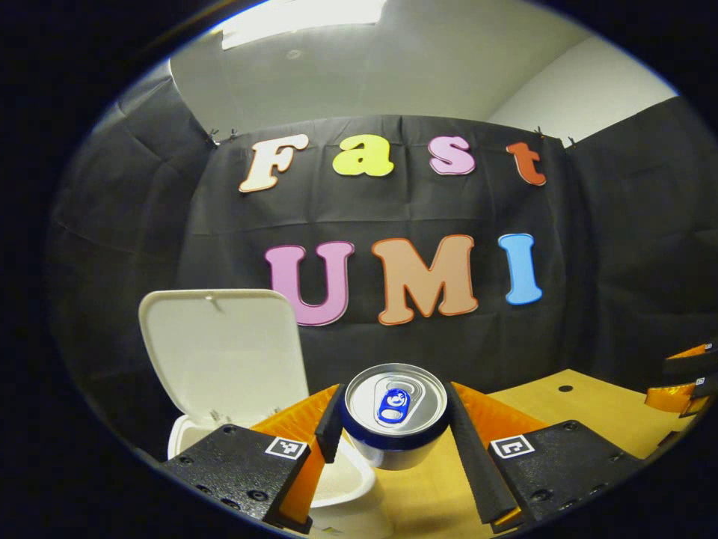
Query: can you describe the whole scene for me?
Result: a fisheye view shows two black and orange gripper fingers holding a silver and dark blue can over a yellowish wooden table. a white bin with its lid up is on the left, and part of another orange and black device shows on the right. behind it all, black cloth hangs with big colourful letters on it.
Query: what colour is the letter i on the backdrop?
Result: it's blue.
Query: With the lid near (223,355) as zero, what's the depth of point (503,303) (cm)?
Result: 46.6 cm
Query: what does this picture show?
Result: a gripper holds a drink can near an open white bin, with colourful letters on a black cloth behind.
